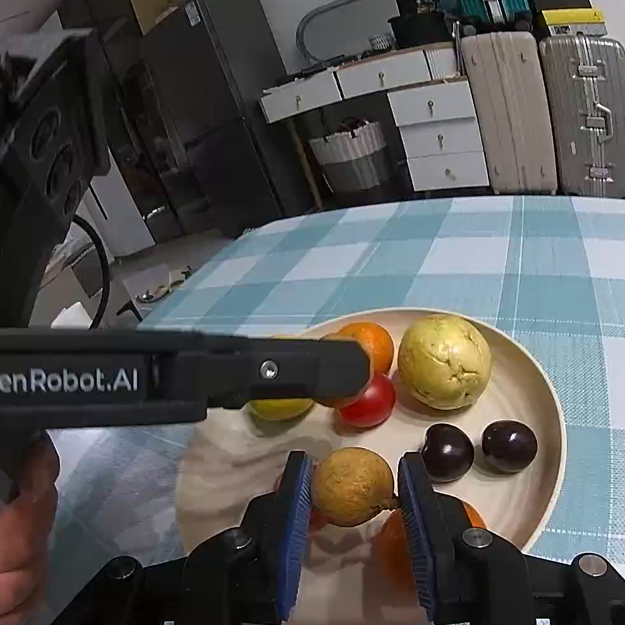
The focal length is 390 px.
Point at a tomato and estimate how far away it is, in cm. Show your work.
Pixel: (375, 402)
Edges: (352, 425), (392, 384)
Apparent span = sqrt((392 - 352)**2 + (425 - 384)**2) = 57 px
Real span ~ 3.0 cm
Depth = focal length * real span / apparent span = 390 * 3.0 / 57 = 20.5 cm
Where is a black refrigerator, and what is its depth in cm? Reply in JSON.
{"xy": [210, 57], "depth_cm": 133.5}
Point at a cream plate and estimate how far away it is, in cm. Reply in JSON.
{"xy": [235, 459], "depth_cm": 21.9}
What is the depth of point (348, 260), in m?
0.390
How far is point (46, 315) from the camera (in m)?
0.929
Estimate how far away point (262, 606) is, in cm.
6.5
